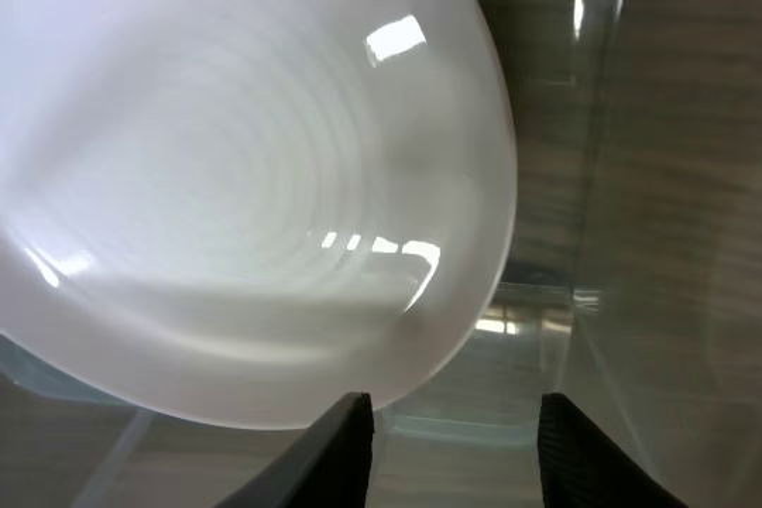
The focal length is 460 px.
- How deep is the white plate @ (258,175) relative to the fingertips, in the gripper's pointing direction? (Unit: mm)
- About 69 millimeters along the axis.
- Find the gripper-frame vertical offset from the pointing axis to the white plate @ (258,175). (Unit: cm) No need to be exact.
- It's 3 centimeters up in the gripper's frame.
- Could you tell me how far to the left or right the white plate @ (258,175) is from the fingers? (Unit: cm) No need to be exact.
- Around 6 centimeters left.
